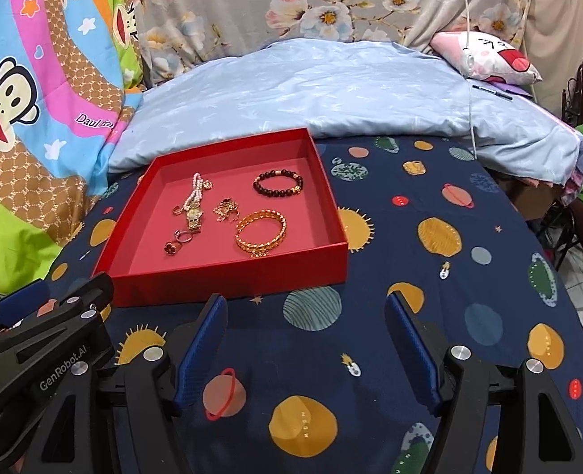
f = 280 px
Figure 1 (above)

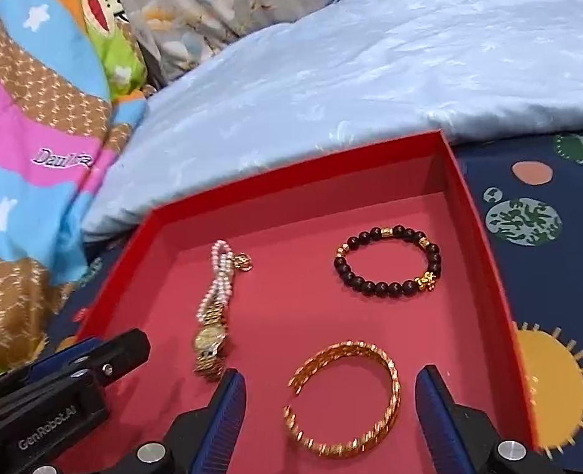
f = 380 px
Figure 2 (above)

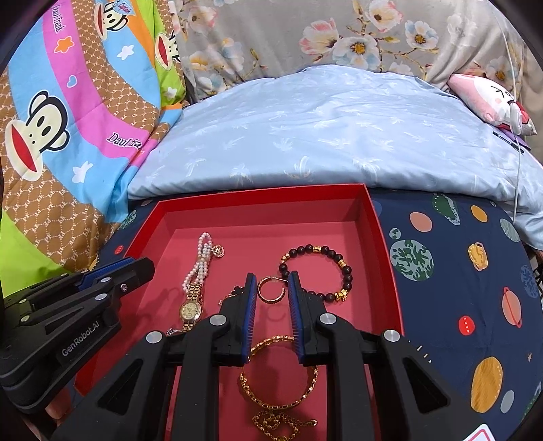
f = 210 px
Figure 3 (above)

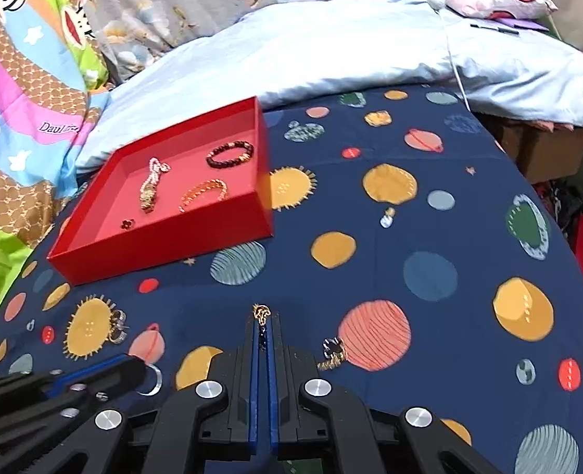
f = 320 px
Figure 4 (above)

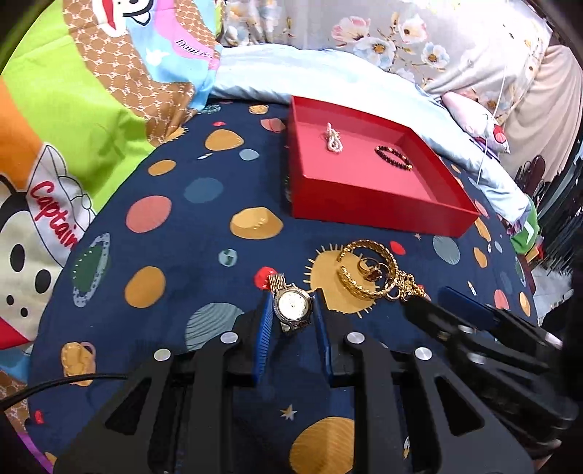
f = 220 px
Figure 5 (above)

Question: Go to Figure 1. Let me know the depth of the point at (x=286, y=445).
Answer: 5.9 inches

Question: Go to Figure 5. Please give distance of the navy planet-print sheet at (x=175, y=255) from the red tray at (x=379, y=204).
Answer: 7.2 inches

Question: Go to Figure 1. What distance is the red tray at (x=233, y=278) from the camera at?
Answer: 8.7 inches

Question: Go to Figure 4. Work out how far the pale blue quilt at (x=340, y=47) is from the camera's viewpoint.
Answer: 22.7 inches

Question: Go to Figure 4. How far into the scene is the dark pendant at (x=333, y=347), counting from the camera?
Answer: 7.6 inches

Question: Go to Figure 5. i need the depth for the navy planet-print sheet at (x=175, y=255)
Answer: 6.4 inches

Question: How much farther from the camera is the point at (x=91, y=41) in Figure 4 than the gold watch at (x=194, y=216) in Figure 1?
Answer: 20.0 inches

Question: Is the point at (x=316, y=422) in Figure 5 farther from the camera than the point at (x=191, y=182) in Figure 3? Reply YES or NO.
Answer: NO

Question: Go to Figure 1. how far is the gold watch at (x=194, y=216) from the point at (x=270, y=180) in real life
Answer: 4.6 inches

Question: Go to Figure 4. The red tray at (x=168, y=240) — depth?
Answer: 10.5 inches

